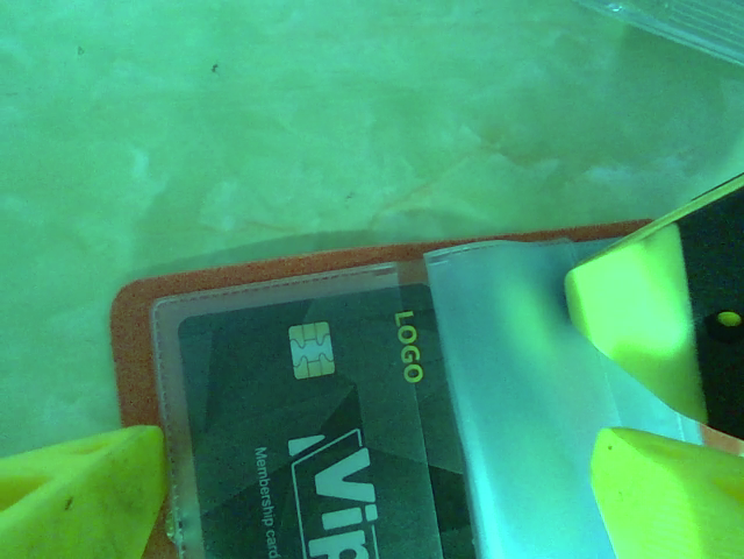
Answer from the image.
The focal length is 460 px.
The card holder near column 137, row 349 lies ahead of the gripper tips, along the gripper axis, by 0.7 centimetres.
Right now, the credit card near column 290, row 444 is 1.9 centimetres from the gripper tips.
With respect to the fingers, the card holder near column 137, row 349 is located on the left.
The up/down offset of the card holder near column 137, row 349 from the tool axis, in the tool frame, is 1.3 centimetres up.
